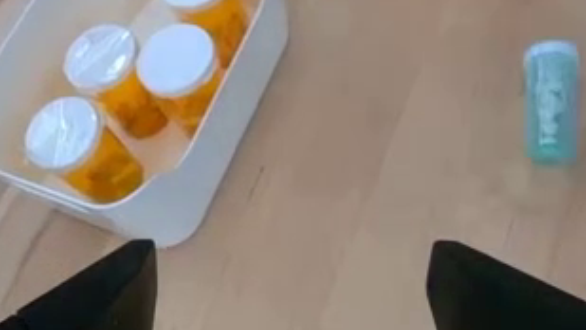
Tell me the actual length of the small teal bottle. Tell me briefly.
It measures roughly 6.8 cm.
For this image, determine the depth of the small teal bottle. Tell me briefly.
Around 33.1 cm.
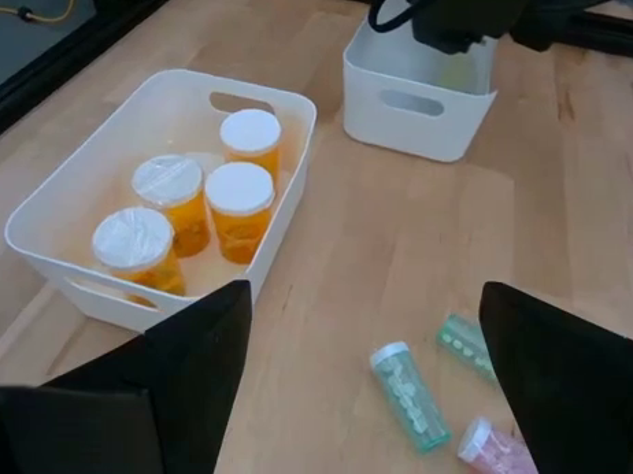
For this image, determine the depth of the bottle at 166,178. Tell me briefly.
Around 29.3 cm.
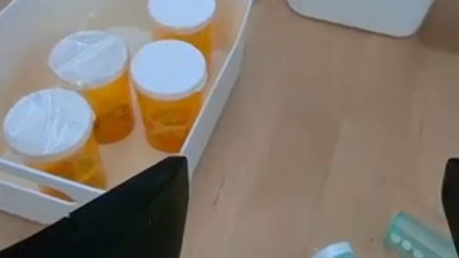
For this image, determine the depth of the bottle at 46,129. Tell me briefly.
Around 25.7 cm.
